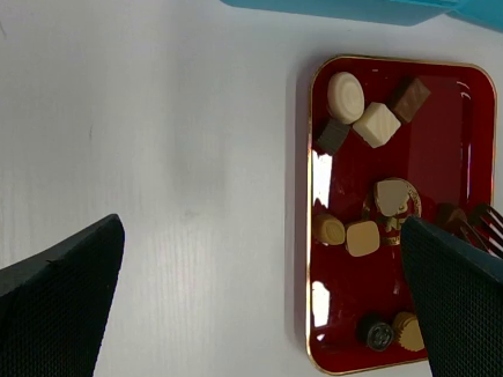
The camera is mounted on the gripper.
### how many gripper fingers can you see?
Two gripper fingers are visible.

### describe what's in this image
A gold-rimmed red tray holding assorted small brown, cream and tan pieces that look like chocolates sits on a pale surface, with dark gripper fingers at the lower edges.

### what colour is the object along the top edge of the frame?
It's teal blue.

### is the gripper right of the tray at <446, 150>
No

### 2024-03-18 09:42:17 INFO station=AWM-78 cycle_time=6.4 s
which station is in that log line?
The station is AWM-78.

